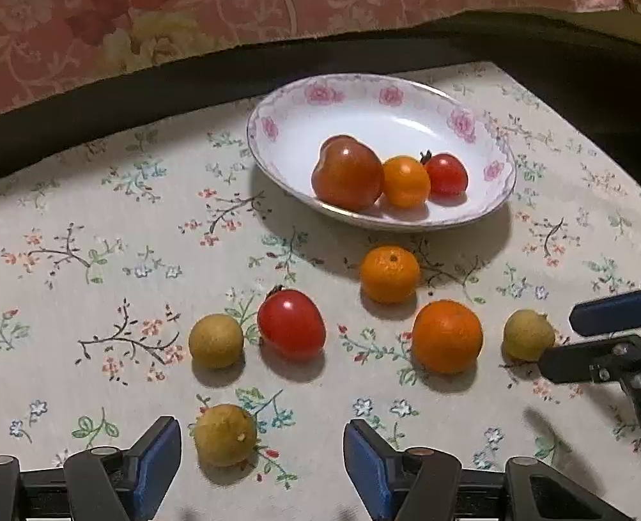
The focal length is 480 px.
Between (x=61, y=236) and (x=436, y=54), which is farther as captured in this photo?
(x=436, y=54)

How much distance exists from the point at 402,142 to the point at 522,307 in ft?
0.518

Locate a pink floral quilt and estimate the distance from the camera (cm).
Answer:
(152, 15), 31.3 cm

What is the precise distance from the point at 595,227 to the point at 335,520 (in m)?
0.288

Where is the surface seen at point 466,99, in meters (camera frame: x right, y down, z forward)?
(0.143, -0.158, 0.434)

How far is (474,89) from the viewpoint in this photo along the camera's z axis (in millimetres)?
452

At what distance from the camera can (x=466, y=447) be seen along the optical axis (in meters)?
0.204

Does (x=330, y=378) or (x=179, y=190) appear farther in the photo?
(x=179, y=190)

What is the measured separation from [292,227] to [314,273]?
0.039 meters

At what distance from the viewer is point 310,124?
35.7 cm

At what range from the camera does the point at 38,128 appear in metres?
0.317

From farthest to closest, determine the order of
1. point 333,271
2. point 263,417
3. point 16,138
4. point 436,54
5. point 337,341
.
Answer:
1. point 436,54
2. point 16,138
3. point 333,271
4. point 337,341
5. point 263,417

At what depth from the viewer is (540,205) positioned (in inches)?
13.19

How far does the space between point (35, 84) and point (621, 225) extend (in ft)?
1.515

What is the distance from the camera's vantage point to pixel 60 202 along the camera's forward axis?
29.8 centimetres

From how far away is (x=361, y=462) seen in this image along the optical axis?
121mm

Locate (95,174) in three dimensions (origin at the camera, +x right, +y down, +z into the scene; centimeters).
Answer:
(-16.3, -6.7, 32.2)

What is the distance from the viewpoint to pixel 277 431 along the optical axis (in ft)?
0.667
